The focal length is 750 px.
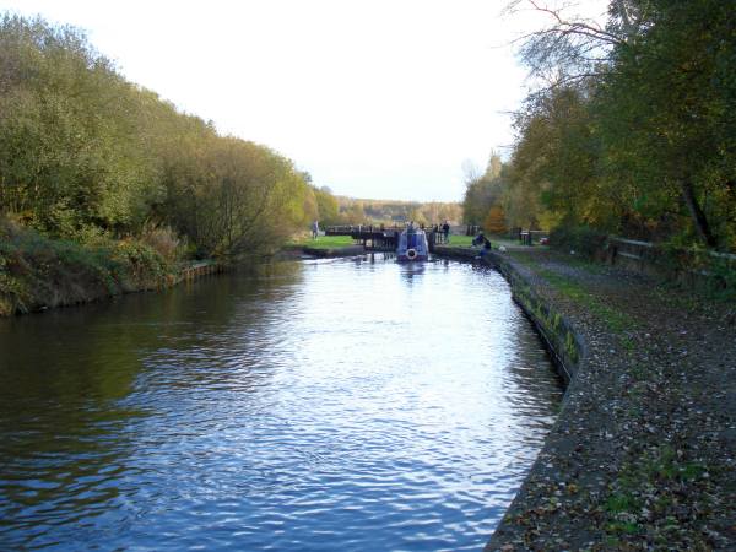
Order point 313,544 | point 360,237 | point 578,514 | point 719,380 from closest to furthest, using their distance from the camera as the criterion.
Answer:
point 578,514 < point 313,544 < point 719,380 < point 360,237

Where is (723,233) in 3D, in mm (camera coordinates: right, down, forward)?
(9625, -1147, 20250)

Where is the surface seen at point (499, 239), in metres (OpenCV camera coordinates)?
(12.37, -3.39, 70.06)

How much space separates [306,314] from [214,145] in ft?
70.5

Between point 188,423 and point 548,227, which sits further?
point 548,227

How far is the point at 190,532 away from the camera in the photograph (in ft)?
24.1

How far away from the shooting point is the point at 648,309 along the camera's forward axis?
1767 cm

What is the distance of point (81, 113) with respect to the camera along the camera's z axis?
1113 inches

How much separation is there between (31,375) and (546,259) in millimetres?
30231

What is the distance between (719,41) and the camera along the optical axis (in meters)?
14.4

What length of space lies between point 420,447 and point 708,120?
1042 centimetres

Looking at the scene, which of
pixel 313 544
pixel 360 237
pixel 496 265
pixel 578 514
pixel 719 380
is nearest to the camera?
pixel 578 514

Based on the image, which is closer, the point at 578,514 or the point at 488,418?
the point at 578,514

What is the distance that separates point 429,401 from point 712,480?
20.5 ft

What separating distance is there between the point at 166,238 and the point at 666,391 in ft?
90.0

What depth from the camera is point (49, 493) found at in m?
8.41

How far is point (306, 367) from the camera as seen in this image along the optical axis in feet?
49.9

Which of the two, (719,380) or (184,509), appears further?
(719,380)

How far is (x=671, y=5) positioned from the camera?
1491cm

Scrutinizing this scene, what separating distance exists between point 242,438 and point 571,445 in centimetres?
475

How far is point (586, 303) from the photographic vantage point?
19406 mm

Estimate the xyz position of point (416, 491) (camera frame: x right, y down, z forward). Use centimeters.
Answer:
(54, 241, 835)

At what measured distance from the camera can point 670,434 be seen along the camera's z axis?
782 centimetres
